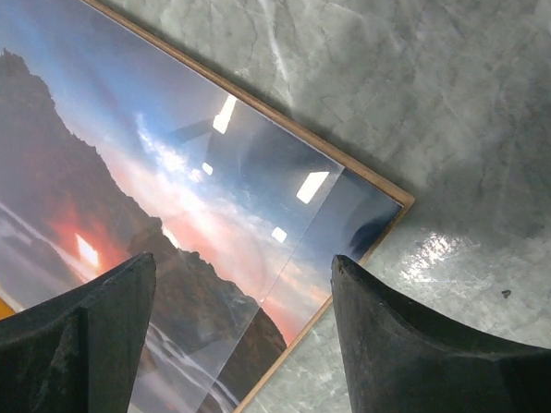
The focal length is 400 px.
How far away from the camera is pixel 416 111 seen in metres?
0.122

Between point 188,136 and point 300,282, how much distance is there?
0.082m

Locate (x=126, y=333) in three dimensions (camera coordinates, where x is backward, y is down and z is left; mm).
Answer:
(-112, 36, 43)

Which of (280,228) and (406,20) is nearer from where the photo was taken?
(406,20)

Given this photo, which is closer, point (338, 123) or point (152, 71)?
point (338, 123)

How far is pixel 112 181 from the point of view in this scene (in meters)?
0.219

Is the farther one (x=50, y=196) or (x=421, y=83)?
(x=50, y=196)

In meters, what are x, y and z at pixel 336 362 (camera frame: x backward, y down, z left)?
(-0.209, 0.081, -0.031)

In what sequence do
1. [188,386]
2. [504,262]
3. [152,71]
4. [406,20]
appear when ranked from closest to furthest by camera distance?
[406,20], [504,262], [152,71], [188,386]

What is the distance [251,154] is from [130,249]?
13.0cm

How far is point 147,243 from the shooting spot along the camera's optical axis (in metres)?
0.234

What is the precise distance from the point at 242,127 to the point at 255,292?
9.0 cm

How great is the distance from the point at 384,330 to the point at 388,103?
7.1cm

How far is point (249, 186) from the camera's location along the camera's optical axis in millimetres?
169

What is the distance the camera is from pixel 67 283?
1.118 feet

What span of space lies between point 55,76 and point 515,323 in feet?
0.756

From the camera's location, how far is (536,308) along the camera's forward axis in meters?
0.137

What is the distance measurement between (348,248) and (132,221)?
13.2cm

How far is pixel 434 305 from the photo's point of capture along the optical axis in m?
0.157

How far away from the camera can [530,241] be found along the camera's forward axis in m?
0.126

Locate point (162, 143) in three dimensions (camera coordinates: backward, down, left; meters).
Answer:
(-0.183, -0.029, 0.052)

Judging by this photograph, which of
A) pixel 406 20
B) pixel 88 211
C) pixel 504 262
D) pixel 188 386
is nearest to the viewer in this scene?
pixel 406 20

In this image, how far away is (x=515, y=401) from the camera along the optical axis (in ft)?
0.157
